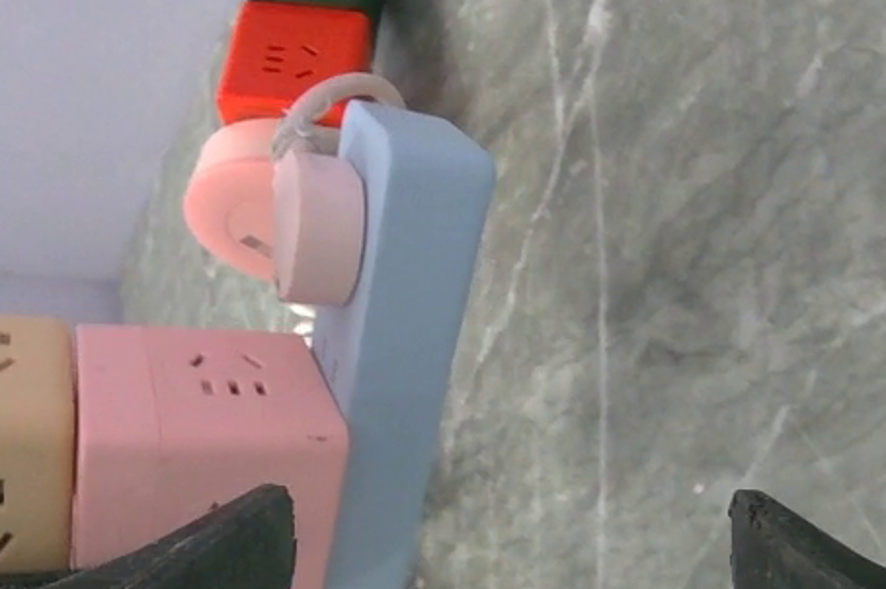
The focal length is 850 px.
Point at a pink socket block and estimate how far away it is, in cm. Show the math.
Pixel: (207, 408)
Edges: (79, 462), (344, 475)
Span in pixels = sqrt((344 - 79)**2 + (475 - 462)**2) = 265 px
Actual span ~ 5.8 cm
Distance from the camera = focal length * actual span / span in pixels = 850 * 5.8 / 265 = 18.6 cm
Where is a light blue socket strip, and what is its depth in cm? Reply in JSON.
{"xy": [385, 340], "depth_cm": 20.2}
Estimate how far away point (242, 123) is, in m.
0.37
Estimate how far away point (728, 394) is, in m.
0.28
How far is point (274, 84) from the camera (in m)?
0.37
